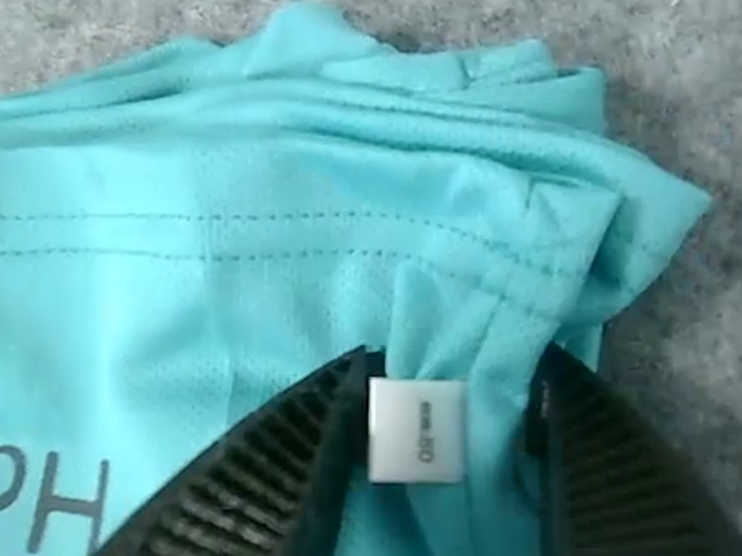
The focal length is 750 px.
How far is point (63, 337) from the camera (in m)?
0.146
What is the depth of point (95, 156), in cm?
14.3
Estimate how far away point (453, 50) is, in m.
0.160
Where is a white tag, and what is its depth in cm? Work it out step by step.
Pixel: (415, 432)
Edges: (417, 380), (417, 482)
Apparent span = 482 − 380 = 102 px
Physical span ≈ 1.6 cm
Distance from the camera = focal length × physical span / apparent span = 750 × 1.6 / 102 = 11.8 cm
